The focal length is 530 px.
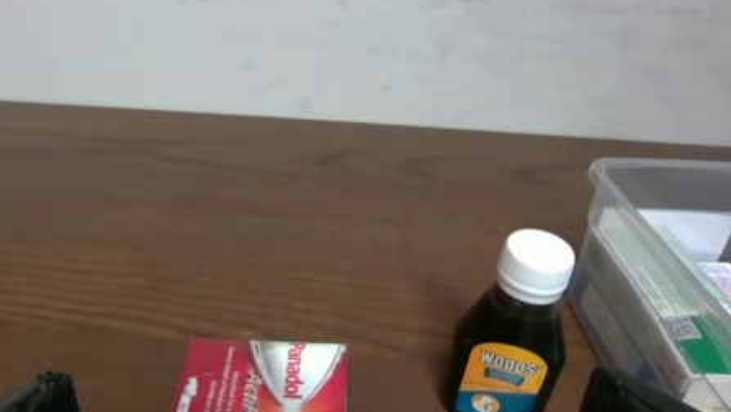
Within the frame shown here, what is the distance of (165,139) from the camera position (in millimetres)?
549

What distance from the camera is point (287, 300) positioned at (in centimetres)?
36.1

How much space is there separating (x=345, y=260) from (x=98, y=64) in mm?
402

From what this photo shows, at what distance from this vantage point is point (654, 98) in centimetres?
61.3

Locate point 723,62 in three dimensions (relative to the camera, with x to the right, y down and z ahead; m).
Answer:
(0.375, -0.151, 0.591)

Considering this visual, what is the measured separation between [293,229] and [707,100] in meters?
0.488

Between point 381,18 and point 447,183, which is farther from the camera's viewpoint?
point 381,18

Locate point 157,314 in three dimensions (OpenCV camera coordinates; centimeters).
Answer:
(-13.7, 7.1, 33.7)

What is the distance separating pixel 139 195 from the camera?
1.496 ft

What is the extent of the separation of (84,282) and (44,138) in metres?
0.259

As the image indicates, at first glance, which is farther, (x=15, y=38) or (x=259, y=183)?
(x=15, y=38)

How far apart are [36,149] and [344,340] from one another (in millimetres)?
393

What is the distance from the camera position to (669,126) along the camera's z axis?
0.629m

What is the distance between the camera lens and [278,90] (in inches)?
23.82

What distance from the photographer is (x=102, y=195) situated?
0.451m

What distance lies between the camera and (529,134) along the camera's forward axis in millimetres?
631

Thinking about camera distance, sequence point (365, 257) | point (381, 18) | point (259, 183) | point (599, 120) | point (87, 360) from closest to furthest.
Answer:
point (87, 360)
point (365, 257)
point (259, 183)
point (381, 18)
point (599, 120)

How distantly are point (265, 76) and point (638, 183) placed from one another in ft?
1.304

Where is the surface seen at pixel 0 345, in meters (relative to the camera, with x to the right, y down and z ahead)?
(-0.222, 0.085, 0.302)

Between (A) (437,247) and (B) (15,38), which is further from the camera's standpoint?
(B) (15,38)

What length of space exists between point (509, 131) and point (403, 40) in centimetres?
16.5

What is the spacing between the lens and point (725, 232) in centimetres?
37.7

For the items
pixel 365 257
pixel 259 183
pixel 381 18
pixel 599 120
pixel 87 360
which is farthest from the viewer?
pixel 599 120
